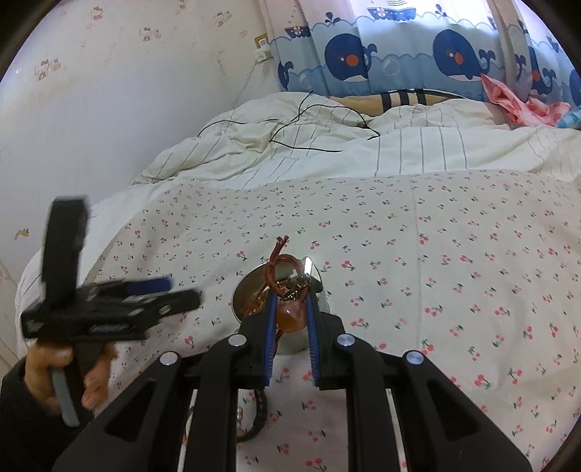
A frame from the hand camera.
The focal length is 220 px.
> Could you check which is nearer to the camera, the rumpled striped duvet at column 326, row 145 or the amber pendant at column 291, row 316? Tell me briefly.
The amber pendant, it seems.
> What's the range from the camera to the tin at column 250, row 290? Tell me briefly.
10.0 in or so.
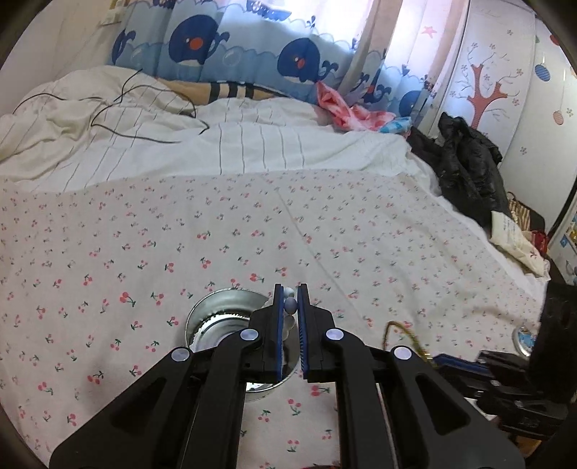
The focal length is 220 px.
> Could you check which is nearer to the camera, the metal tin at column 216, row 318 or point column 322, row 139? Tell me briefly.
The metal tin at column 216, row 318, it seems.
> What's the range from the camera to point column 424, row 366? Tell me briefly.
2.2 in or so.
